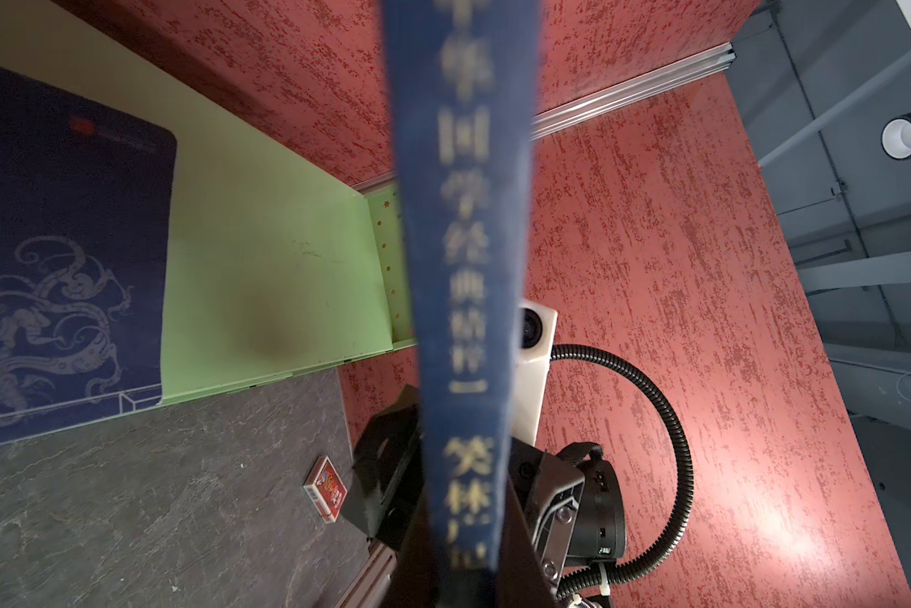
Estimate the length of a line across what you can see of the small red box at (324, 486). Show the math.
Real size ≈ 9.4 cm
Opposite edges: (313, 468), (339, 510)
Size in pixels = √((339 - 313)² + (510 - 468)²) = 49 px
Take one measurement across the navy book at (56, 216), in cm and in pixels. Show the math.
Real size ≈ 13.0 cm
Opposite edges: (56, 88), (56, 429)
Size in pixels = 429 - 88 = 341 px
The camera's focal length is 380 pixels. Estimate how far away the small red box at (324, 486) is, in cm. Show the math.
Distance from the camera = focal length · real size / size in pixels = 380 · 9.4 / 49 = 72.9 cm
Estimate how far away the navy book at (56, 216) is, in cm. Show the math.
Distance from the camera = focal length · real size / size in pixels = 380 · 13.0 / 341 = 14.5 cm
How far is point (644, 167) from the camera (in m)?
0.775
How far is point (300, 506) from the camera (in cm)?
62.5
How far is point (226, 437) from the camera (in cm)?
52.9
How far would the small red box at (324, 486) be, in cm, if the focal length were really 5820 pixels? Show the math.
Distance from the camera = focal length · real size / size in pixels = 5820 · 9.4 / 49 = 1116.5 cm
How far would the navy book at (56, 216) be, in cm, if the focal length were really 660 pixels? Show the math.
Distance from the camera = focal length · real size / size in pixels = 660 · 13.0 / 341 = 25.2 cm
